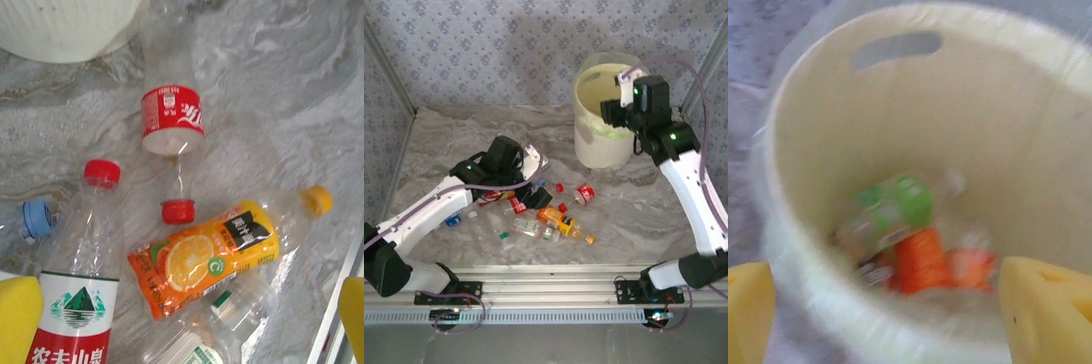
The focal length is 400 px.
Lateral offset, tool tip to the cream bin at column 1043, row 109?
145mm to the right
How far away is the green-label bottle at column 897, row 206 from the hand's fingertips?
320mm
The cream bin at column 1043, row 109 — how far ahead of the fingertips along the approach axis?
260mm
